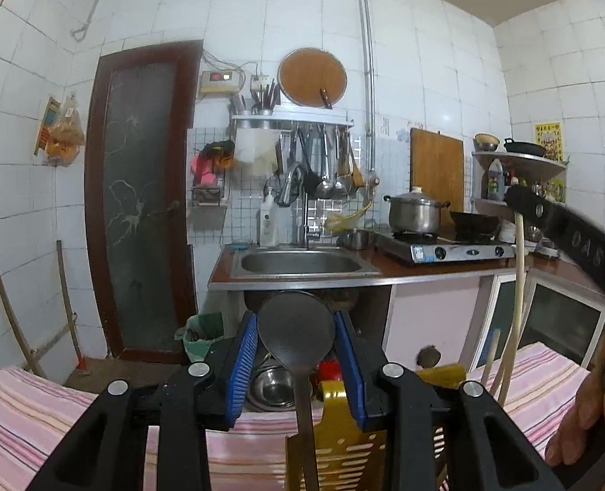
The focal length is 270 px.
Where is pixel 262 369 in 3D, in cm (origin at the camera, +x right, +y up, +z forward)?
(-17.3, -53.7, 109.8)

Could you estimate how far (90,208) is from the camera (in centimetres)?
117.2

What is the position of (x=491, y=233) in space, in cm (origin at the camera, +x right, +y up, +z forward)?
(99.4, 6.9, 119.0)

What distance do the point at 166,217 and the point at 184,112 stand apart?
55.1 centimetres

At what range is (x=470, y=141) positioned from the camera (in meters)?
1.52

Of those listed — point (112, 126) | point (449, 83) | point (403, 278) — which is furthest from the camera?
point (449, 83)

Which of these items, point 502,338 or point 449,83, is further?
point 449,83

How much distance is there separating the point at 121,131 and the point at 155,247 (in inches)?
26.47

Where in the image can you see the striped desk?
(29, 417)

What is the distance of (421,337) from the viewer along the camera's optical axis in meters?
1.05

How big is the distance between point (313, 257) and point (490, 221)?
919 mm

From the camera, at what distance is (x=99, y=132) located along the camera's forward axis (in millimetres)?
1102

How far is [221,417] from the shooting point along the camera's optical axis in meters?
0.06

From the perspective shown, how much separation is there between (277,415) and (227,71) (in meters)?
1.43

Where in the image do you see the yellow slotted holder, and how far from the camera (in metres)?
(339, 462), 0.151 metres

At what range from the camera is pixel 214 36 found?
3.640 feet

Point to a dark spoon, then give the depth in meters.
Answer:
(297,338), 0.116 meters

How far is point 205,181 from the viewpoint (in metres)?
1.23

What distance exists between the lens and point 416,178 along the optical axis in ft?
4.77

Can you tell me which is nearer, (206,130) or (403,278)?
(403,278)
